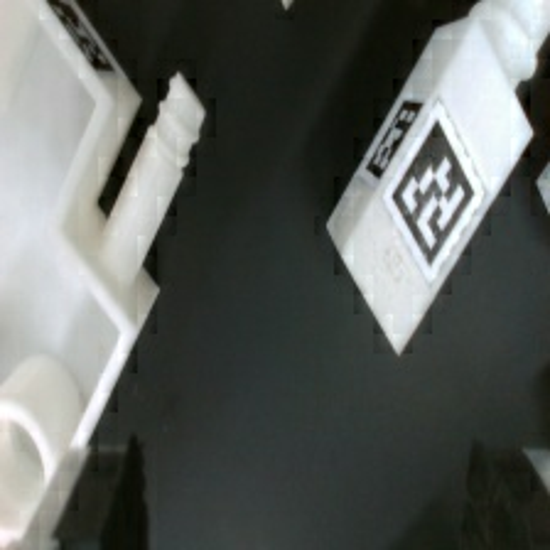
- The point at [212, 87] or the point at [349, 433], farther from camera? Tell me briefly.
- The more distant is the point at [349, 433].
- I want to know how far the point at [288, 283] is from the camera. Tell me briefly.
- That's 6.5 inches.
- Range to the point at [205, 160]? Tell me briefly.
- It's about 6.2 inches away.
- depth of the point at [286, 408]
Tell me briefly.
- About 6.8 inches from the camera.
